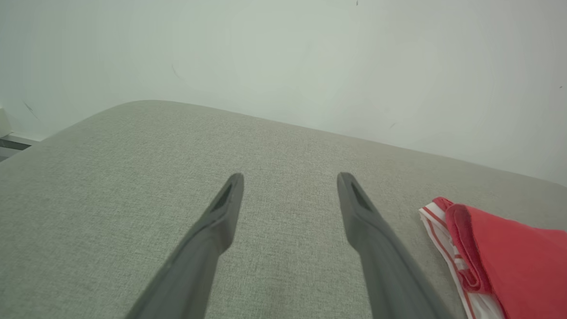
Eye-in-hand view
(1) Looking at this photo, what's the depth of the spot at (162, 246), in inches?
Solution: 7.5 inches
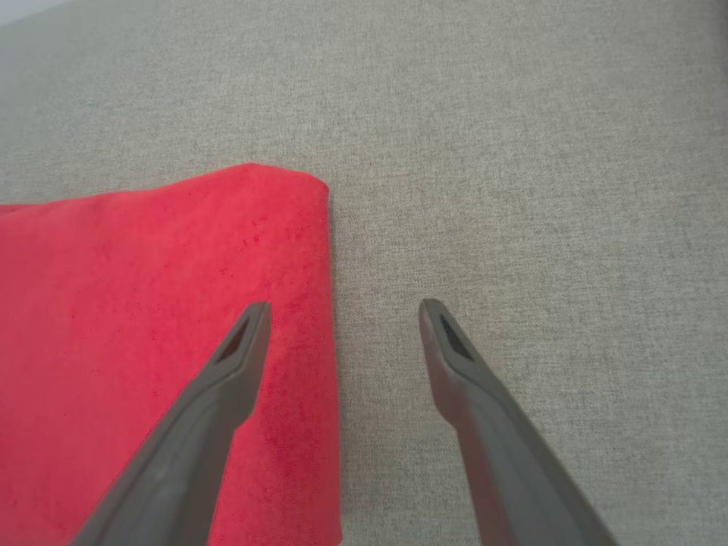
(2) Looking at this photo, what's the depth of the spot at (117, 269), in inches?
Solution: 6.2 inches
